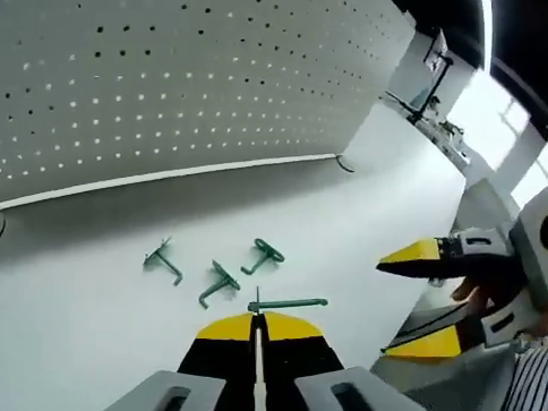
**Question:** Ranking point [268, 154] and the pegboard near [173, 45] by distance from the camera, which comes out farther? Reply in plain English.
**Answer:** Point [268, 154] is further away.

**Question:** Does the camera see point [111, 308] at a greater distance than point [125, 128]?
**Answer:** Nope.

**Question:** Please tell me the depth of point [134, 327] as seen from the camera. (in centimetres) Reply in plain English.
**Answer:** About 18 cm from the camera.

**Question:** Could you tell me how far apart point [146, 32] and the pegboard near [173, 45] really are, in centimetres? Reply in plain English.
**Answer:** roughly 3 cm

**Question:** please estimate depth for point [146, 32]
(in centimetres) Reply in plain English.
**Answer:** I'd say 16 cm.

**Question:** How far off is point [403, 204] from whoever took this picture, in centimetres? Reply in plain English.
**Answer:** Estimated at 56 cm.

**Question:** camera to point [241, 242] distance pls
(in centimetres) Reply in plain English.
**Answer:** I'd say 30 cm.

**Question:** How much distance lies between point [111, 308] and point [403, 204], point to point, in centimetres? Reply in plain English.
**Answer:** Around 63 cm.

